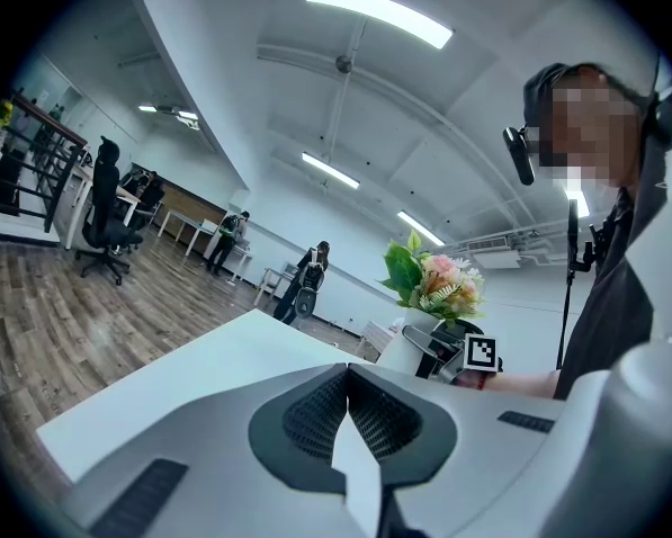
Where in the image do you see any flowers, and how far from the camera (in metres)? Return JSON.
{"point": [438, 283], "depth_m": 0.31}
As seen in the photo, which lies farther from the camera: the surface at (370, 350) or the surface at (401, 222)? Return JSON.
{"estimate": "surface at (401, 222)"}
Compute the depth difference, the surface at (280, 170) minus the surface at (287, 339). Report lengths in metres. Return JSON.
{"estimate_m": 3.76}
